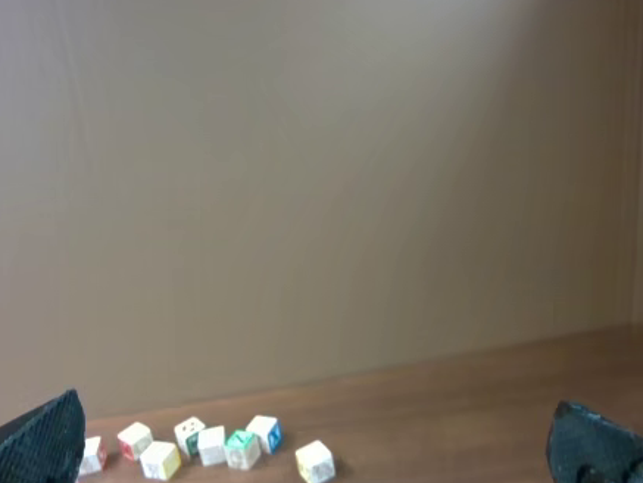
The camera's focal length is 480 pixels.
Find the distance between the surface at <283, 357> and the camera. Answer in millimetres. Return JSON. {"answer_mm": 691}
Find the distance between the surface at <18, 215> and the camera. Answer in millimetres. Return JSON. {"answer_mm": 604}
Find the distance between the surface at <564, 121> and the camera. Answer in millimetres. Return JSON. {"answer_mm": 636}
Find the distance between the surface at <303, 446> and the camera. Answer in millimetres. Return JSON. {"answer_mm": 570}
Find the distance between the surface at <116, 164> and the camera. Answer in millimetres. Return JSON. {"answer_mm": 598}
Find the distance between the surface at <108, 142> and the camera. Answer in millimetres. Return JSON. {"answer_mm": 590}
